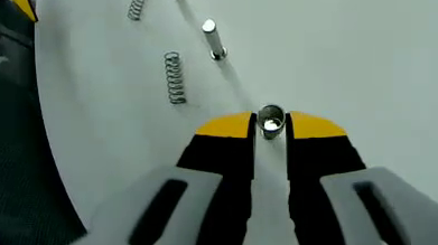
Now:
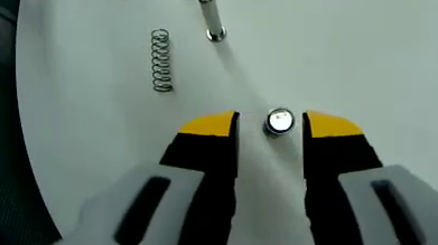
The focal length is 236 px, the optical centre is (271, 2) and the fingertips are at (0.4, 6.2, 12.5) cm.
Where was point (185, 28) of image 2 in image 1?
[192, 49]
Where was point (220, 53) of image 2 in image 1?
[223, 70]
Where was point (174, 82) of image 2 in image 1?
[187, 95]
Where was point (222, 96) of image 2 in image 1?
[228, 106]
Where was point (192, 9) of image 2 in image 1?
[196, 31]
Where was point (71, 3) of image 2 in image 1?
[86, 29]
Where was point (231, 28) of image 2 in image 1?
[231, 48]
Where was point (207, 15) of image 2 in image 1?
[210, 40]
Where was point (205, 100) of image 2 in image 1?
[214, 110]
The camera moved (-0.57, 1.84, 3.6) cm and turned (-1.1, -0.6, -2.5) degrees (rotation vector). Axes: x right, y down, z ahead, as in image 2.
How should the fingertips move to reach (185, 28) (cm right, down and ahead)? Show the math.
Same point in image 1: (192, 49)
Lens distortion: too large to triangulate
Estimated depth: about 19.9 cm
Right of the camera: about -7.7 cm
Down from the camera: about 2.3 cm
From the fingertips = (right, down, depth) - fingertips = (-7.7, 2.3, 19.9) - (0.4, 6.2, 12.5) = (-8.1, -3.9, 7.4) cm
Between the fingers? no
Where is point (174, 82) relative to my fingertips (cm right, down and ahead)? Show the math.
Same point in image 1: (187, 95)
Lens distortion: too large to triangulate
Estimated depth: about 17.0 cm
Right of the camera: about -7.8 cm
Down from the camera: about 6.4 cm
From the fingertips = (right, down, depth) - fingertips = (-7.8, 6.4, 17.0) - (0.4, 6.2, 12.5) = (-8.2, 0.2, 4.5) cm
Between the fingers? no
